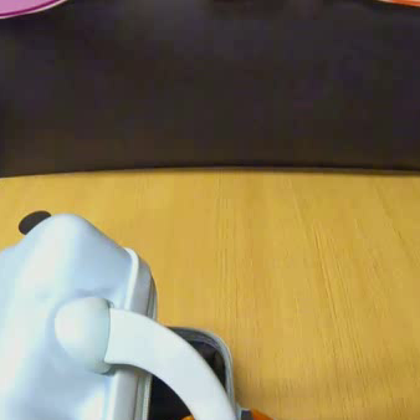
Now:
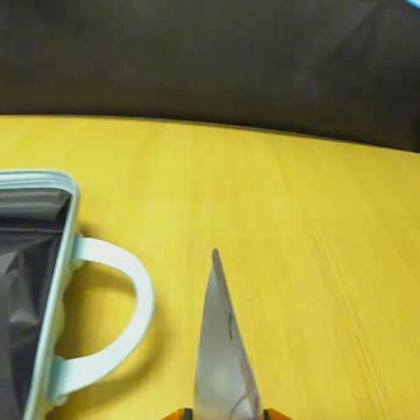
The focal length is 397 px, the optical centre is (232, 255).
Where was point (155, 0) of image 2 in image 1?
[239, 39]
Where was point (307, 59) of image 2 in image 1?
[413, 94]
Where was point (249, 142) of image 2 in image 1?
[356, 191]
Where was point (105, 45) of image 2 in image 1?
[185, 94]
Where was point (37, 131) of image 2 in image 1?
[121, 194]
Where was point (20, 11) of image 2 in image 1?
[71, 60]
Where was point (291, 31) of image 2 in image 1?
[396, 65]
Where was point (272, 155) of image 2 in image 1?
[385, 209]
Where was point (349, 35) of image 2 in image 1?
out of view
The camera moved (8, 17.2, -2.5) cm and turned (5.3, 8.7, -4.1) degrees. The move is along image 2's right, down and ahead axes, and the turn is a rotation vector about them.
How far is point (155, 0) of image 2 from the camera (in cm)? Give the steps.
In image 1: (239, 39)
Lens distortion: too large to triangulate
Depth by eye ≈ 48.3 cm
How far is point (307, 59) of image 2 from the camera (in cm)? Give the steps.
In image 1: (413, 94)
Lens distortion: too large to triangulate
Depth by eye ≈ 59.1 cm
